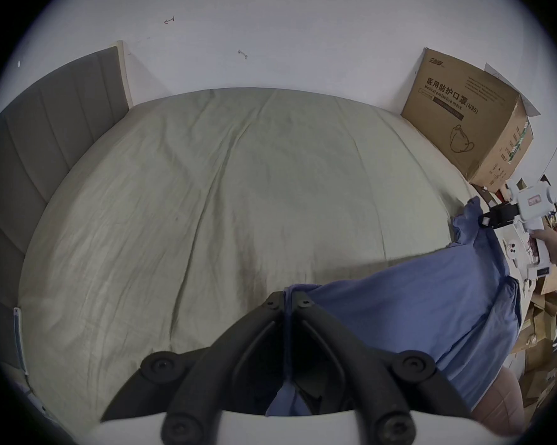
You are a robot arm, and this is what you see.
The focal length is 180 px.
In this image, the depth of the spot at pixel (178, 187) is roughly 10.2in.
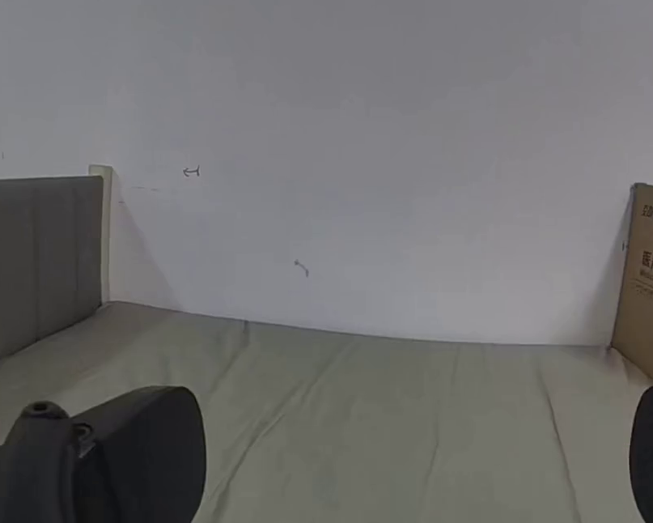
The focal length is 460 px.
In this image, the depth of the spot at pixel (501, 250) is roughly 46.8in.
